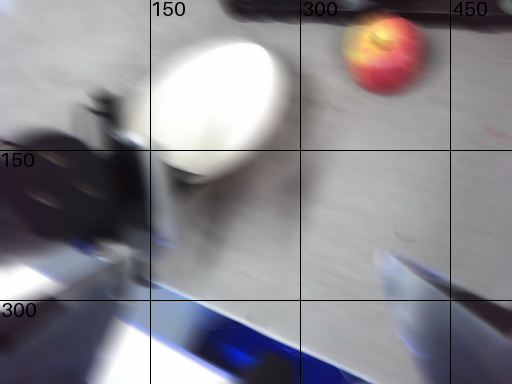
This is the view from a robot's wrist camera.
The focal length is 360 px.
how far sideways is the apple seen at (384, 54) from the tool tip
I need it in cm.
11.7 cm to the right
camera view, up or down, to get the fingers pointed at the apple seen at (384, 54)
Up
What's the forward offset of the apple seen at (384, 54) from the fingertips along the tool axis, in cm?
25.3 cm
